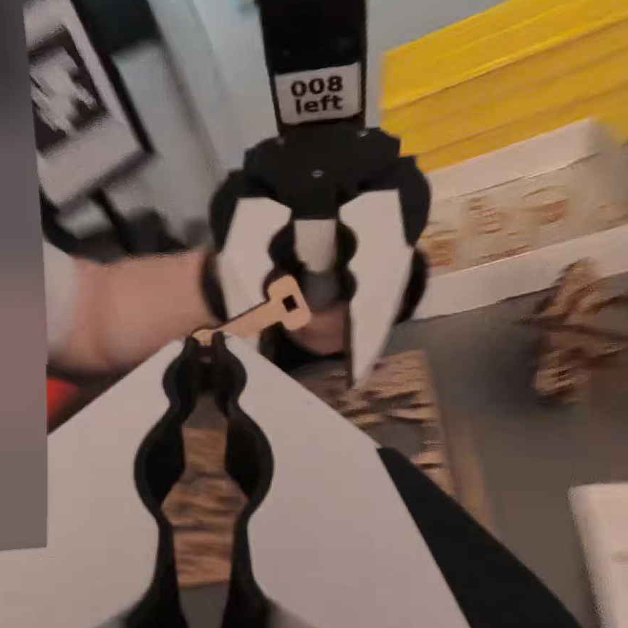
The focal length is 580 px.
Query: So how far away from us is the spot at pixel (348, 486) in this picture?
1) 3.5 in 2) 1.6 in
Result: 1) 3.5 in
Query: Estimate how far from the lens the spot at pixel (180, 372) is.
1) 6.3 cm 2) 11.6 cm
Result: 2) 11.6 cm
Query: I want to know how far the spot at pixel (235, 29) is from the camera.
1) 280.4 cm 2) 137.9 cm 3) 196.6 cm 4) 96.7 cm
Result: 1) 280.4 cm
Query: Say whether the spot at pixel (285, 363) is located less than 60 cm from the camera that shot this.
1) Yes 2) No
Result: 1) Yes
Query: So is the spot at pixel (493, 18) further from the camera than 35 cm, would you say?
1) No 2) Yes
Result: 2) Yes
